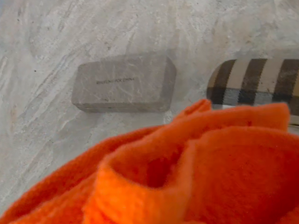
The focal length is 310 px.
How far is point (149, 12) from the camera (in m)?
0.491
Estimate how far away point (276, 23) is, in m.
0.370
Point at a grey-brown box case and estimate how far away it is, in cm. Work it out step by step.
Position in the image: (123, 83)
Opposite edges: (123, 112), (123, 55)
Apparent span = 112 - 55 = 57 px
Physical span ≈ 7.7 cm
Distance = focal length * physical span / apparent span = 310 * 7.7 / 57 = 41.9 cm
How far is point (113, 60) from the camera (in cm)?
51.0
